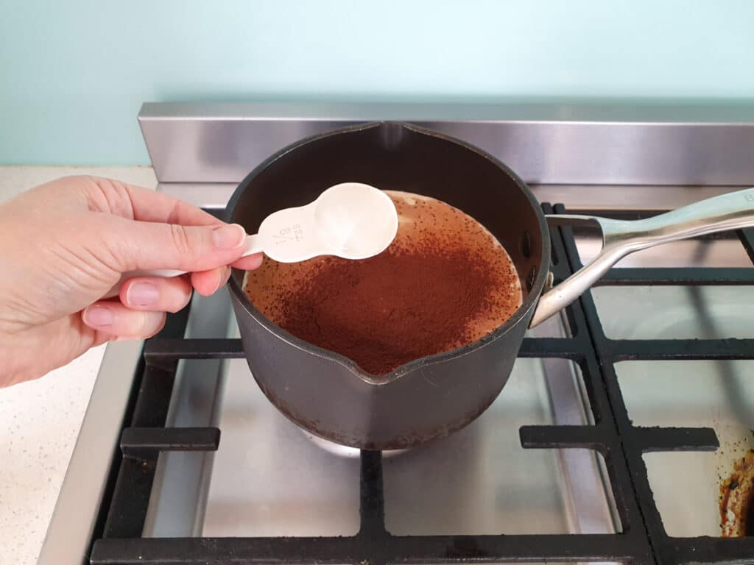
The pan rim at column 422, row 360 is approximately 16.0 centimetres in width.
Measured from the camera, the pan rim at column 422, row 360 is 47.8 centimetres away.
